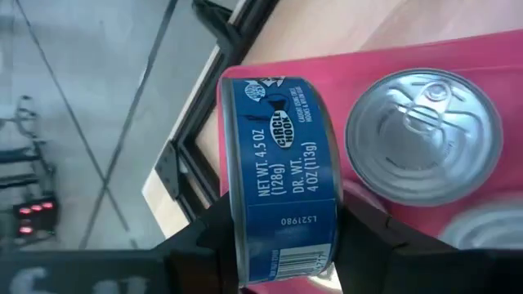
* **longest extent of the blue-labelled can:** 3 inches
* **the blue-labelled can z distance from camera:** 3 inches
